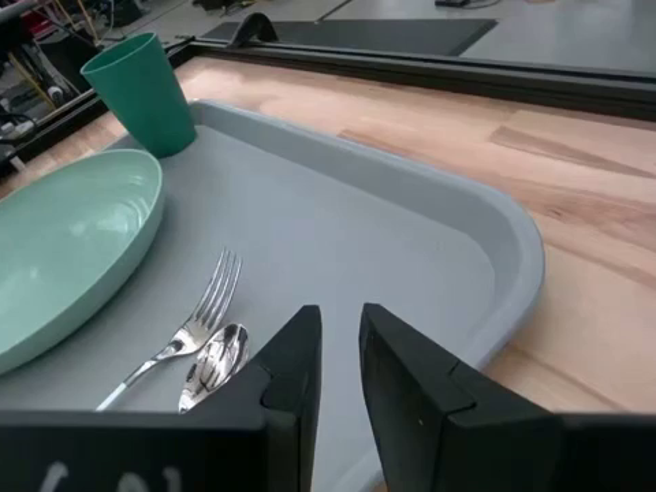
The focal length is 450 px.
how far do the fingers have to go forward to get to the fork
134 mm
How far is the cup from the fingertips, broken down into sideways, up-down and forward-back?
160 mm left, 65 mm up, 325 mm forward
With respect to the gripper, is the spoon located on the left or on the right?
left
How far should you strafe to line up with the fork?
73 mm left
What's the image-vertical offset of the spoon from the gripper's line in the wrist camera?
82 mm down
